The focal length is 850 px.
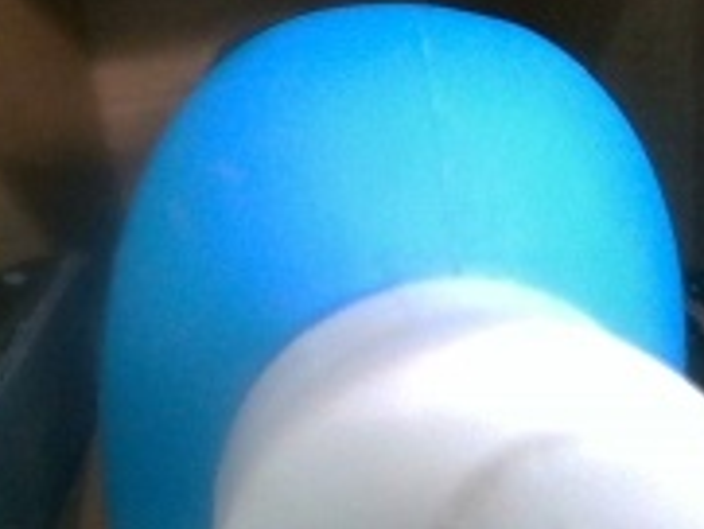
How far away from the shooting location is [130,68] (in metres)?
0.237

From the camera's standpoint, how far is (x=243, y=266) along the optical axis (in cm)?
6.8

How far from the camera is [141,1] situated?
234 millimetres

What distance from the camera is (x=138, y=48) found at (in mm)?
237

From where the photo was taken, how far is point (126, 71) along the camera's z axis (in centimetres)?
23.7
